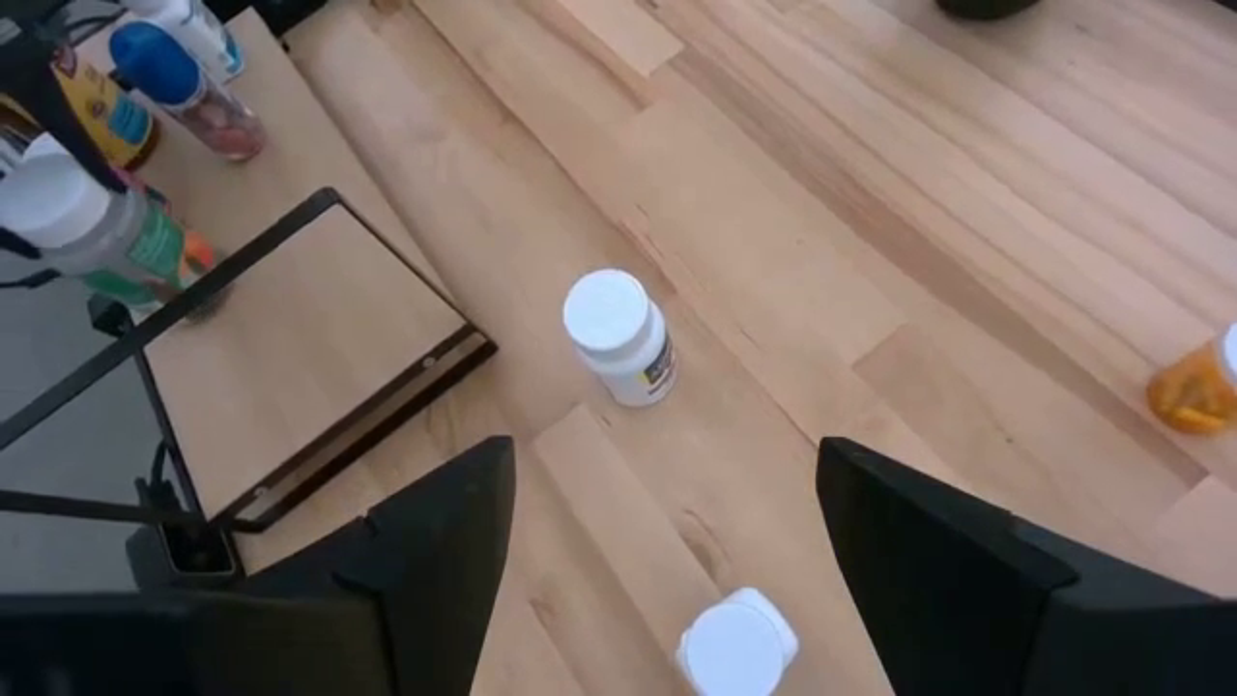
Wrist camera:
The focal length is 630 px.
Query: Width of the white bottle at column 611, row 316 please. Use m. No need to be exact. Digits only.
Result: 0.05
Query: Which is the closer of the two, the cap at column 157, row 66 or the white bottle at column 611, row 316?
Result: white bottle
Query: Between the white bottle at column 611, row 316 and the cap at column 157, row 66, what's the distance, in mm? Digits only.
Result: 355
